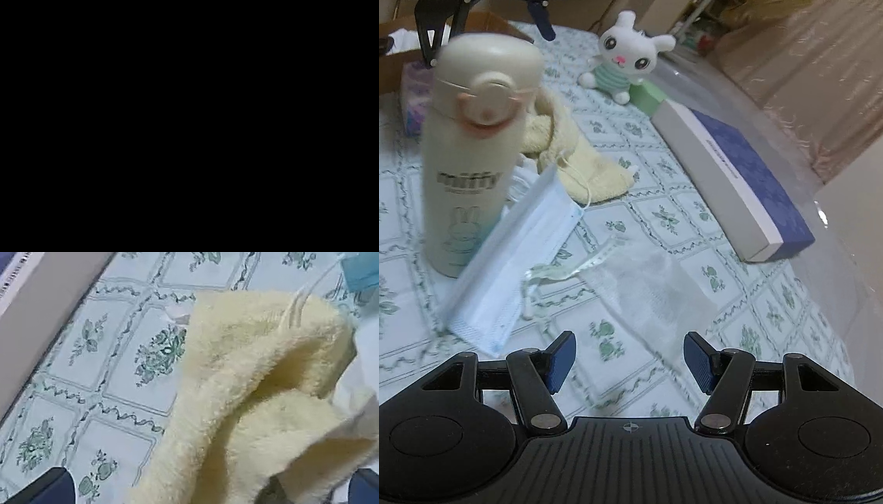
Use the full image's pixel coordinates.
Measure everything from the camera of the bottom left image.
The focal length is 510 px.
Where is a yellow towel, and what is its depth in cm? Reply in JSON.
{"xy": [261, 412], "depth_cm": 23.0}
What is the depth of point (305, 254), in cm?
33.3
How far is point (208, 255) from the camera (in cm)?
38.6
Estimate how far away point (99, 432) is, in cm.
35.7
